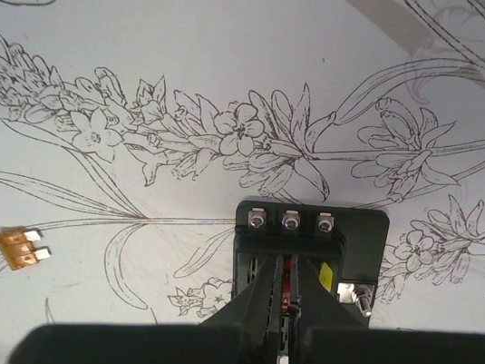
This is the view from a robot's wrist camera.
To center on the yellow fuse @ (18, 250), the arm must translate left.
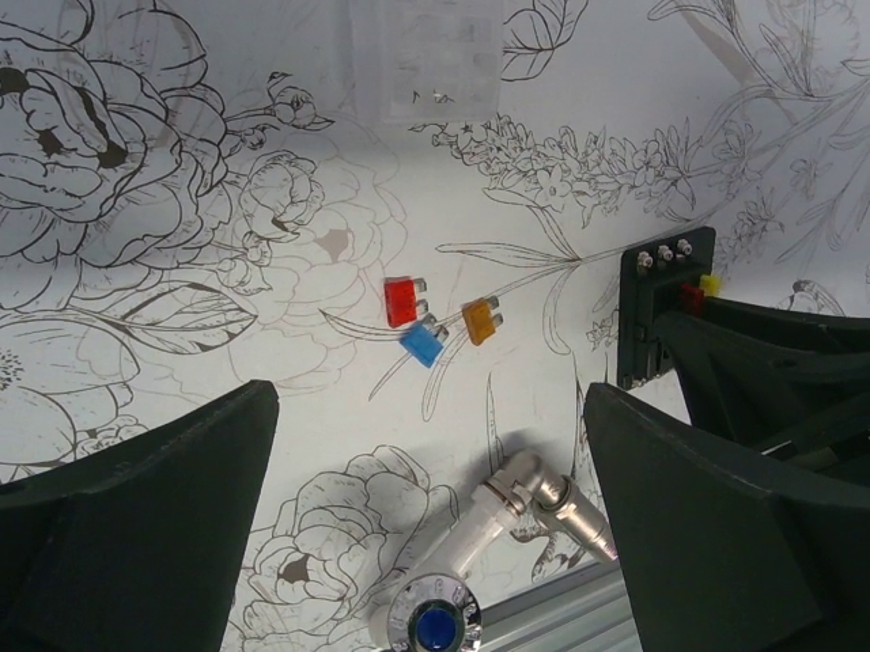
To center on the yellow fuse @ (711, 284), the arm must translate right.
